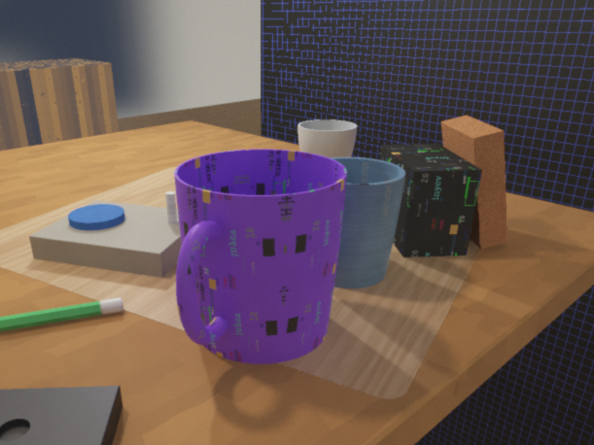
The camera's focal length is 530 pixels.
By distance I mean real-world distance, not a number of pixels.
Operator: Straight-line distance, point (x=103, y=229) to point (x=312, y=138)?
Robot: 0.308 m
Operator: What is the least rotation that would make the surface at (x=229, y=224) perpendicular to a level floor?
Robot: 1 deg
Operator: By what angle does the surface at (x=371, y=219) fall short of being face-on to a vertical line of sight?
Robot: 86 deg
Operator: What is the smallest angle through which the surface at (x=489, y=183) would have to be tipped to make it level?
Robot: 90 deg
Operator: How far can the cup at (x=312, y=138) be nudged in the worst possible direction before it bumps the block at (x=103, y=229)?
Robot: 0.224 m
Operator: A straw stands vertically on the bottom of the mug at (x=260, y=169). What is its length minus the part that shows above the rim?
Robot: 0.102 m
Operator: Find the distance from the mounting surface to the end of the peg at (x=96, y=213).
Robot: 0.007 m
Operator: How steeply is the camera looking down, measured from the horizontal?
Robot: 21 deg
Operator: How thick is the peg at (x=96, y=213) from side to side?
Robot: 0.048 m
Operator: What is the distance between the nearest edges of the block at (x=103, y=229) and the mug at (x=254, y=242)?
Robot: 0.057 m
